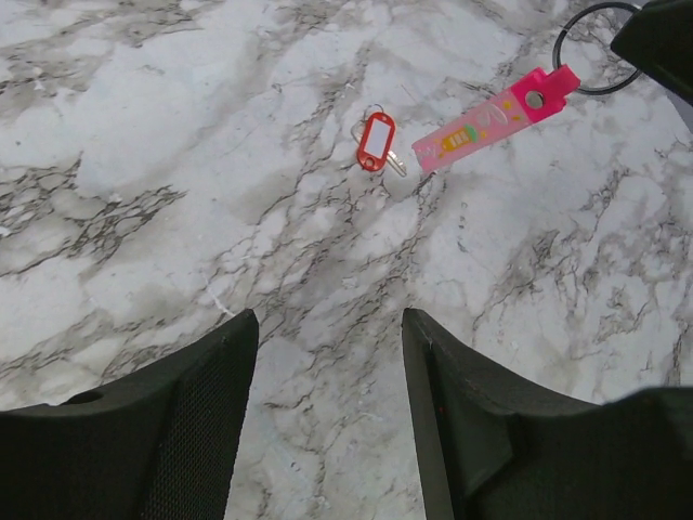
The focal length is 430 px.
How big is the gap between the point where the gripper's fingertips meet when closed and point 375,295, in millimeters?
140

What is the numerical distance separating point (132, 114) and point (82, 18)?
67 millimetres

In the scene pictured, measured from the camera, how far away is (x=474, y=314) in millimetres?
316

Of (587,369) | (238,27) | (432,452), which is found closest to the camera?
(432,452)

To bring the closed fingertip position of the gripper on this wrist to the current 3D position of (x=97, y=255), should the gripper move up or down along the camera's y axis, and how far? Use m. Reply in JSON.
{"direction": "up", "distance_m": 0.024}

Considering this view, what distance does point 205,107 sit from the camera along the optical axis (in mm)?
272

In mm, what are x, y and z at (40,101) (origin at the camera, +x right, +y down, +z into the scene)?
(-173, -92, 234)

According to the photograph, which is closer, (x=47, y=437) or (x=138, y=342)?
(x=47, y=437)

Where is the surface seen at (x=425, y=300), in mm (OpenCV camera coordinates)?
(53, 25, 301)

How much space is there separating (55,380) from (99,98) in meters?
0.160

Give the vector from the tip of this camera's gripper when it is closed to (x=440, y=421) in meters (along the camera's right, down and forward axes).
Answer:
(0.027, 0.016, -0.056)

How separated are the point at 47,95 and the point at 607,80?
20.51 inches

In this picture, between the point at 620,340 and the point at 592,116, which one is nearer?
the point at 620,340

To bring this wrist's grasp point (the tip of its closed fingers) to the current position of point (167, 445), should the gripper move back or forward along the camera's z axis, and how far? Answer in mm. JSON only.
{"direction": "back", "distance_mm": 76}

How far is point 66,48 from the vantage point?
24.7 cm

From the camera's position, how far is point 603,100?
452 mm

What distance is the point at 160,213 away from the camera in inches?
9.65

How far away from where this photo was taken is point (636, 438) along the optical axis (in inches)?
1.42

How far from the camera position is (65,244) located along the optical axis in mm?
222

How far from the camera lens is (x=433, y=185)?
33.0 cm

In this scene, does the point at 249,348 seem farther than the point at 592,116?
No

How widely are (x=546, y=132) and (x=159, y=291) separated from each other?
363 millimetres

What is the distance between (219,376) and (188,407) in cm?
1.9

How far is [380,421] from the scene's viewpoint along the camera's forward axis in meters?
0.267

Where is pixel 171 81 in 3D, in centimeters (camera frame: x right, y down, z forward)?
(-11.3, -11.7, 26.7)

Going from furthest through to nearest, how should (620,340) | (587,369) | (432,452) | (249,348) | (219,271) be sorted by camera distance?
(620,340) → (587,369) → (219,271) → (249,348) → (432,452)

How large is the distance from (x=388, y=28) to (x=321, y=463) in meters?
0.334
